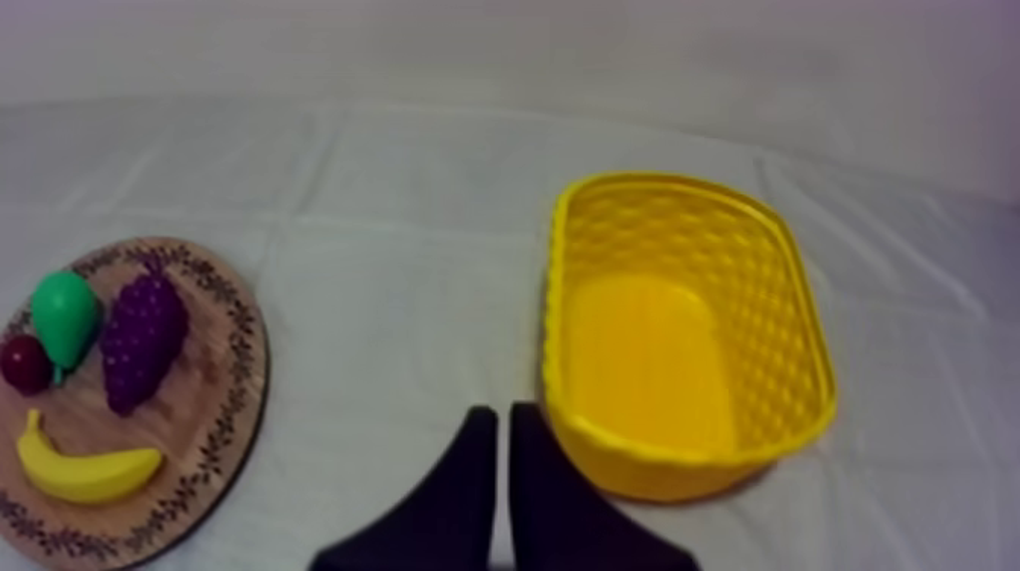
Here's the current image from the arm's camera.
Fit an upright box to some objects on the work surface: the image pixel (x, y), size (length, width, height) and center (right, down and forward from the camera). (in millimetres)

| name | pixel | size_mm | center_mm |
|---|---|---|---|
| yellow plastic basket | [685, 353] | [223, 184, 108] | [113, 36, 393] |

